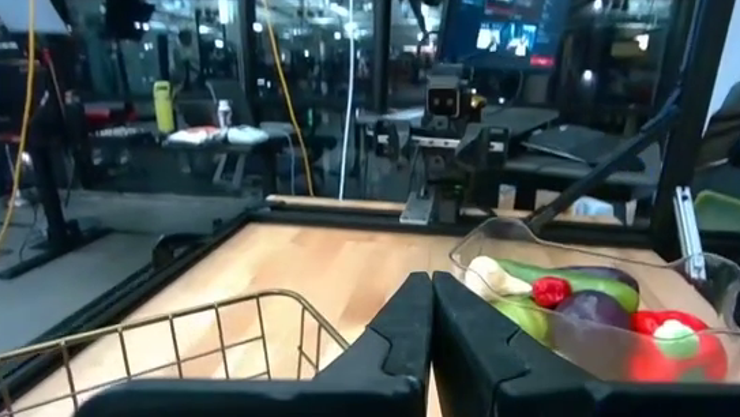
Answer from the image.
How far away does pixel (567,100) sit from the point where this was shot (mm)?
approximately 3394 mm
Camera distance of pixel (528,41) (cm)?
approximately 123.5 cm
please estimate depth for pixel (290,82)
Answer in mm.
approximately 3344 mm
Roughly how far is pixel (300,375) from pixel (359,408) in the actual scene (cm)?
approximately 41.1 cm
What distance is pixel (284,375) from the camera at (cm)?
approximately 42.0 cm
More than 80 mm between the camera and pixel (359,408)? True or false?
false
